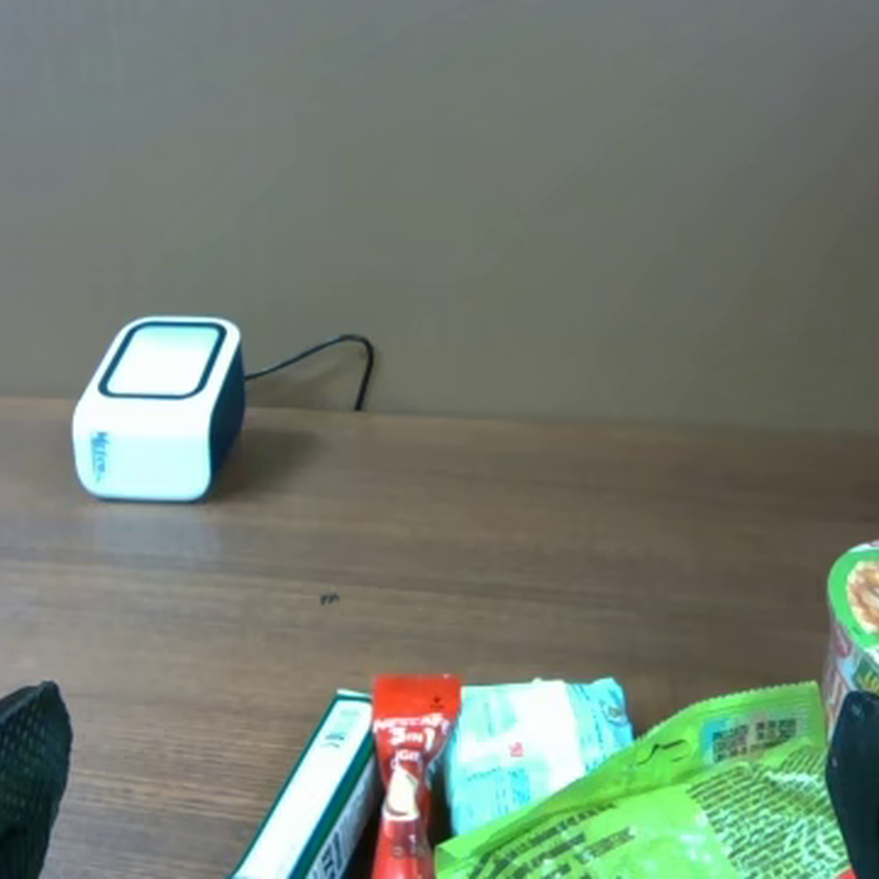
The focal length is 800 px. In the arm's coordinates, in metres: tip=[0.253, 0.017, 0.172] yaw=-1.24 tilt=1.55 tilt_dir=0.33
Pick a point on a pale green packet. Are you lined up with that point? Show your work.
Pale green packet: at (704, 804)
Where the gripper would land if it went straight down: below the picture
Offset right in the picture ≈ 0.076 m
Offset up in the picture ≈ 0.093 m
Picture right, in the arm's axes = (cos(yaw), sin(yaw)) = (cos(-1.24), sin(-1.24)) = (0.325, -0.946)
Picture up, in the arm's axes = (-sin(yaw), cos(yaw)) = (0.946, 0.325)
Move = offset right × picture right + offset up × picture up = 0.076 × (0.325, -0.946) + 0.093 × (0.946, 0.325) = (0.113, -0.042) m
New position = tip + move = (0.253, 0.017) + (0.113, -0.042) = (0.366, -0.025) m
Distance to move = √(0.113² + (-0.042)²) = 0.121 m
Lined up (within 0.02 m)? 0.121 ≥ 0.02, so no
